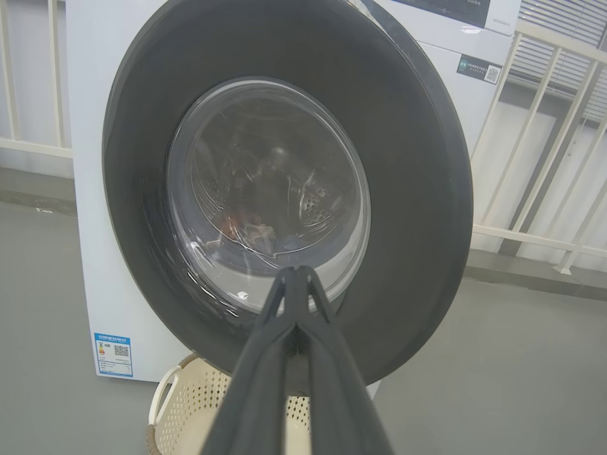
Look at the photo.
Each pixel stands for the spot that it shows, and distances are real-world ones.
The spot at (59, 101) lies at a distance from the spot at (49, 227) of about 17.6 inches.
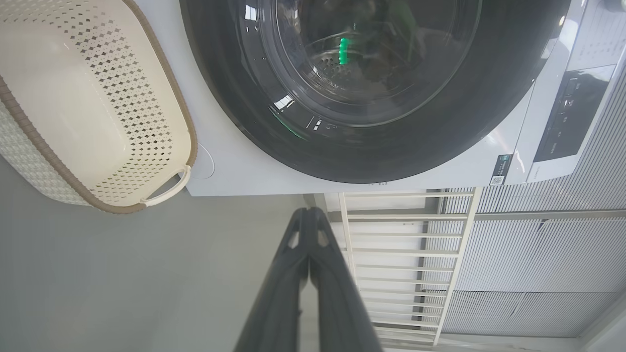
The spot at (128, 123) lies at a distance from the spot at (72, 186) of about 8.4 inches.
